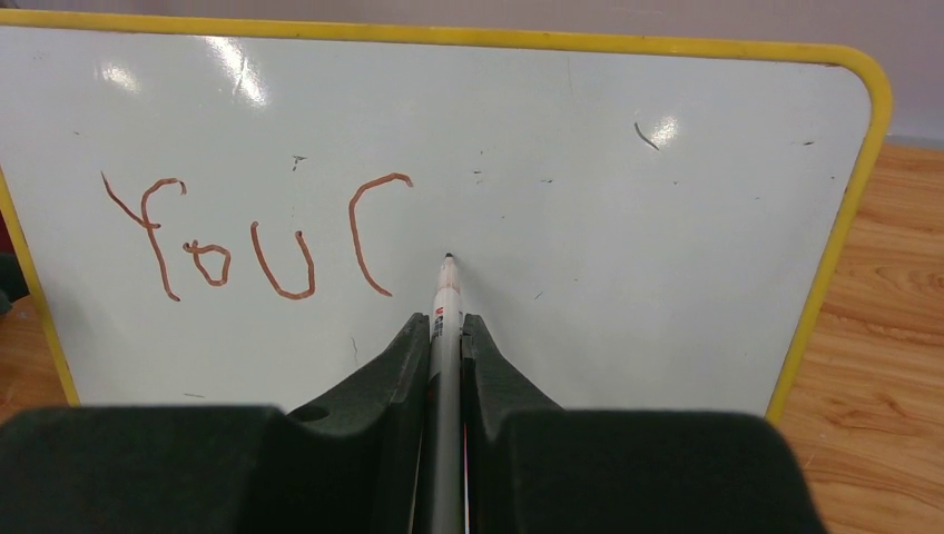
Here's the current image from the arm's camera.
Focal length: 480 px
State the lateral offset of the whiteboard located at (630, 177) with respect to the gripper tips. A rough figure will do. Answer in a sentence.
My estimate is 7 centimetres to the right.
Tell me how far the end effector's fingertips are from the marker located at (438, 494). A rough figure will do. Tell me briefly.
approx 6 centimetres
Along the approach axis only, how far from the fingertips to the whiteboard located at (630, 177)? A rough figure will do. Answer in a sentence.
That'd be 6 centimetres.
